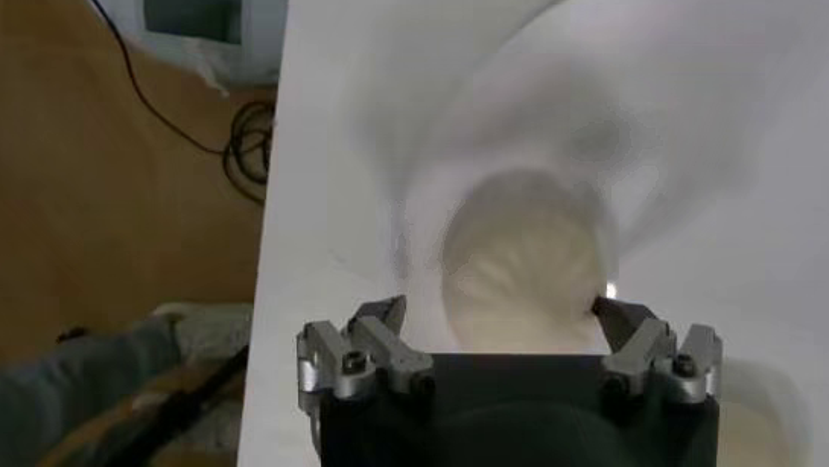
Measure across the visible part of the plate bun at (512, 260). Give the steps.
True size ≈ 8.0 cm
Opposite edges: (440, 260), (607, 260)
Apparent size = 607 - 440 = 167 px
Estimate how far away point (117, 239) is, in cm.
103.2
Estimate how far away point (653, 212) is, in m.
0.257
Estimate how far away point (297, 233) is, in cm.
27.5
